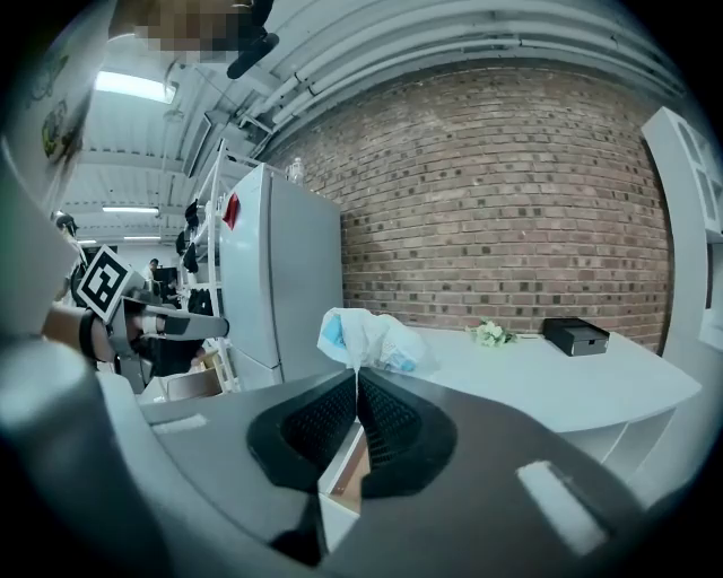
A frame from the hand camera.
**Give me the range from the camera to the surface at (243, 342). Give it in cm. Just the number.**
75.1

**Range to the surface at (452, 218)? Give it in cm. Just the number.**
76.7

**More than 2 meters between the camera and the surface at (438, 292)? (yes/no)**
no

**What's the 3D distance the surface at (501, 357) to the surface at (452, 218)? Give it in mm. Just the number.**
668

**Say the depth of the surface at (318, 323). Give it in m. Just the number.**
0.888

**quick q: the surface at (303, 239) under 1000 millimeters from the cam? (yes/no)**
yes

